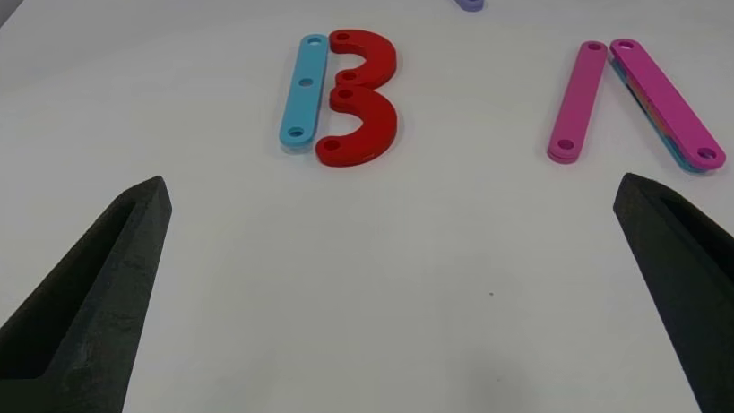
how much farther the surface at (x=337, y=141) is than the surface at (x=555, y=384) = 9.8 cm
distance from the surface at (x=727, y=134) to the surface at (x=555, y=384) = 19.8 cm
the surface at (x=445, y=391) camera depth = 23.3 cm
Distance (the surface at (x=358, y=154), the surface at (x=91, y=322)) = 25.0 cm
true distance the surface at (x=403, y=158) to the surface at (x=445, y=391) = 14.1 cm
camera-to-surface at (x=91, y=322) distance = 8.1 cm
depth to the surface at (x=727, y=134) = 33.2 cm
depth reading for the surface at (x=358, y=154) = 32.5 cm
